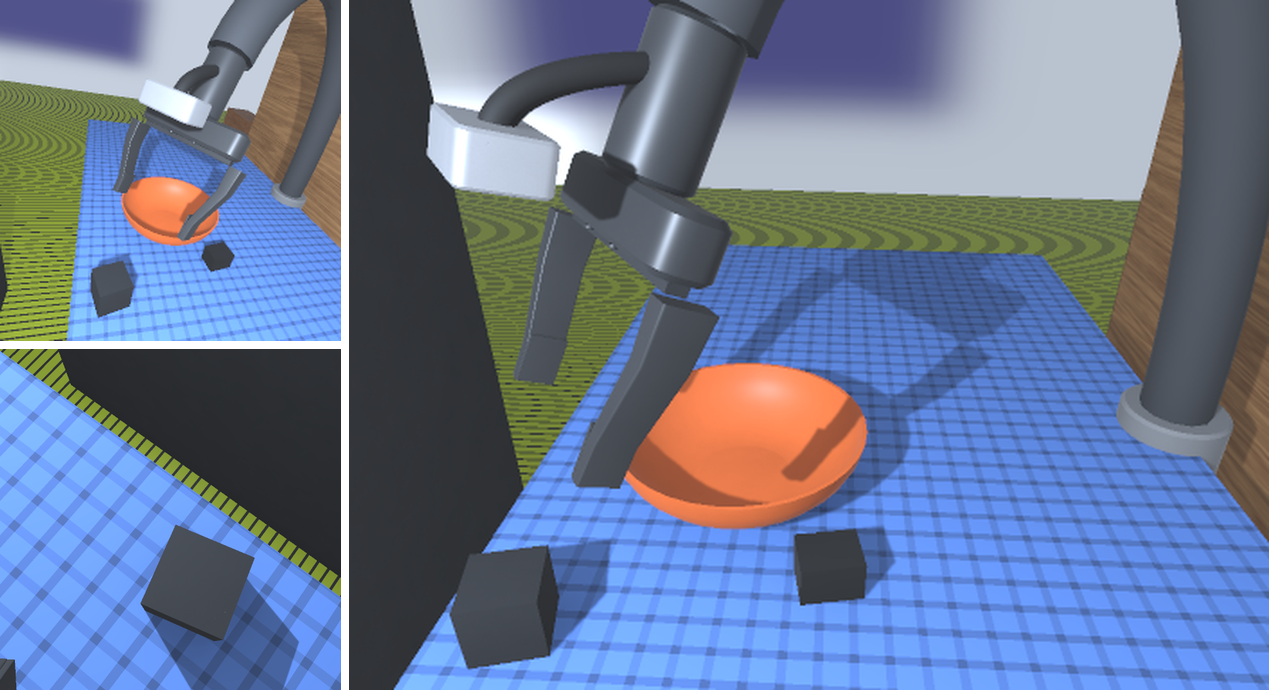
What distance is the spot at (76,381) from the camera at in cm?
129.9 cm
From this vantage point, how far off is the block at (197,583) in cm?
21.9 cm
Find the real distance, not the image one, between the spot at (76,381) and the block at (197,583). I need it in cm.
119.9 cm
